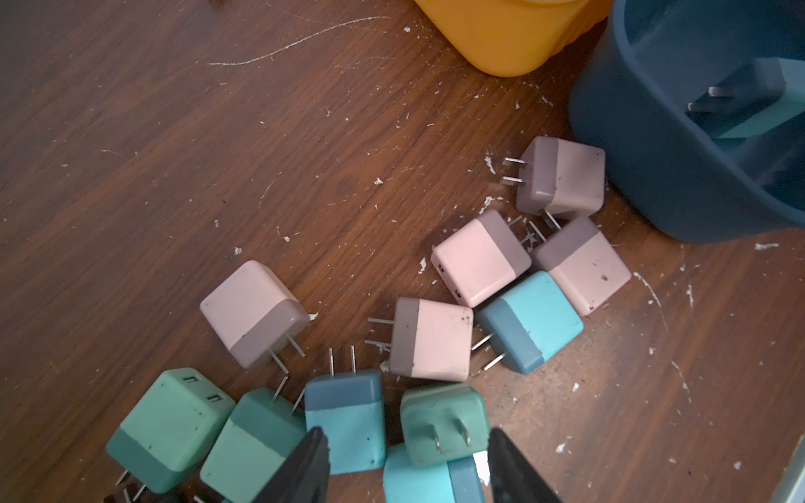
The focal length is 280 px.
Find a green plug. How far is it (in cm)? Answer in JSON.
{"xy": [442, 411], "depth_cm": 13.5}
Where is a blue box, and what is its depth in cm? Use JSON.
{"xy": [342, 397], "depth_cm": 15.0}
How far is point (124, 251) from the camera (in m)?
0.188
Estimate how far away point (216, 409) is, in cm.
15.3
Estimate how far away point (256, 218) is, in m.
0.194
